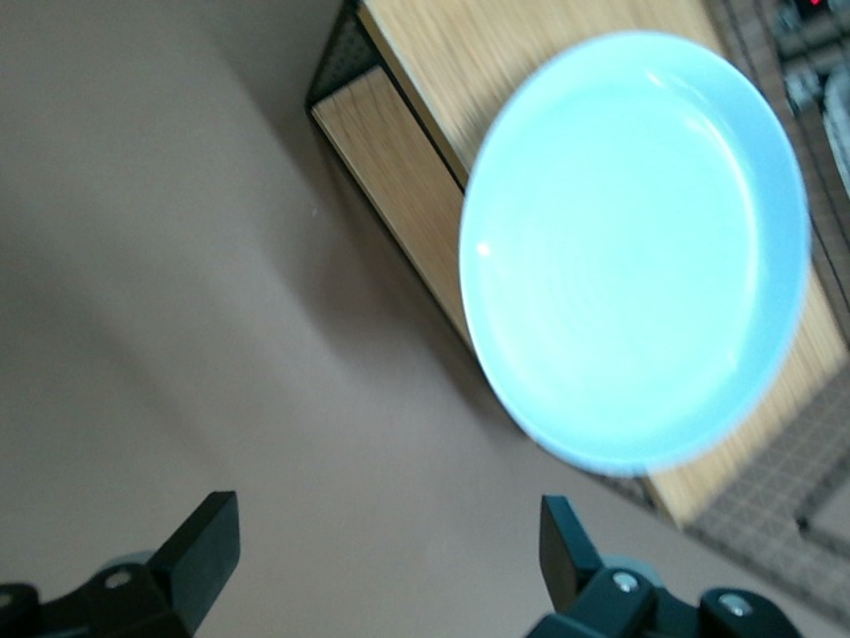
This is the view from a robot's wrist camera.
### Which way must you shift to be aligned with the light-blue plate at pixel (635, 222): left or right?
Easy: right.

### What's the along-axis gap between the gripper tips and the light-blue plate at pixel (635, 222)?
Looks like 3.2 in.

